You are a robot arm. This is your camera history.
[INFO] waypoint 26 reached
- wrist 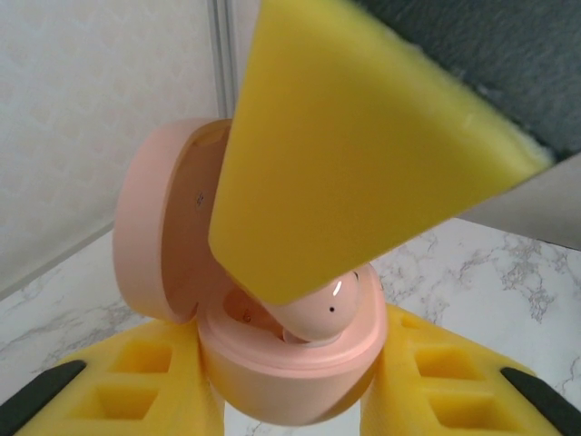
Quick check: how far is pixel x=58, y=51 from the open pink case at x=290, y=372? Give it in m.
About 0.549 m.
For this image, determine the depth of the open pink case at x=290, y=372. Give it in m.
About 0.059 m.
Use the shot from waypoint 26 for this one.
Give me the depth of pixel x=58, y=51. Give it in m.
About 0.454 m from the camera.
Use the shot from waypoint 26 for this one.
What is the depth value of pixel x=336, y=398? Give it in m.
Pixel x=336, y=398 sits about 0.064 m away.
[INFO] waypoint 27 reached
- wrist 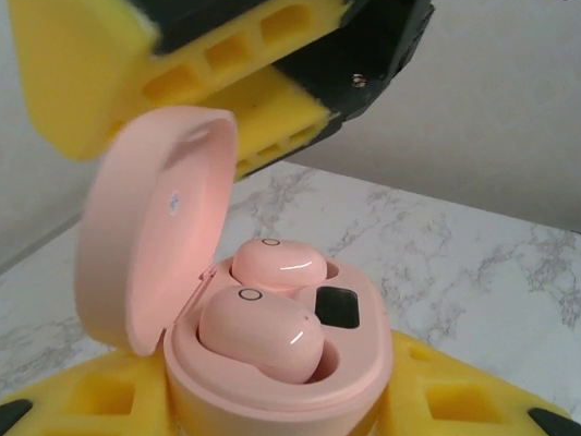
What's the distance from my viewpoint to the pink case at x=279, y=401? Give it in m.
Depth: 0.060 m.
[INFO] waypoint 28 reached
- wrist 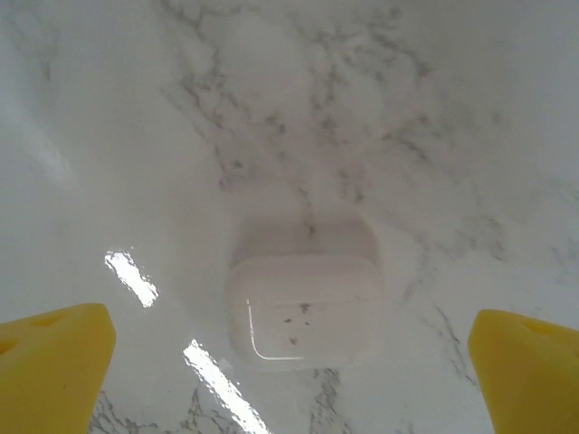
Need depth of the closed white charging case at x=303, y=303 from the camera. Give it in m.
I'd estimate 0.126 m.
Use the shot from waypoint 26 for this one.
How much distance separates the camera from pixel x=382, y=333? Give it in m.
It's about 0.068 m away.
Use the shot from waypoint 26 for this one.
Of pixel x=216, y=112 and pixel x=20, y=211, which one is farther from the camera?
Pixel x=216, y=112 is further away.
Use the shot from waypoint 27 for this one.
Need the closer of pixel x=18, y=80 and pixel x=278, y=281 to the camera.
Pixel x=278, y=281.
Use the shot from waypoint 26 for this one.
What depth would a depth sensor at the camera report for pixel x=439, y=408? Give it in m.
Pixel x=439, y=408 sits about 0.056 m away.
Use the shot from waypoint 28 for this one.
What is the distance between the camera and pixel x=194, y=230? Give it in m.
Maybe 0.141 m.
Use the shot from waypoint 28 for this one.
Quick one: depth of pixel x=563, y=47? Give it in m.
I'd estimate 0.138 m.
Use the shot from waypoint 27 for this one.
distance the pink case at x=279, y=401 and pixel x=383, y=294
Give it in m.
approx 0.441 m
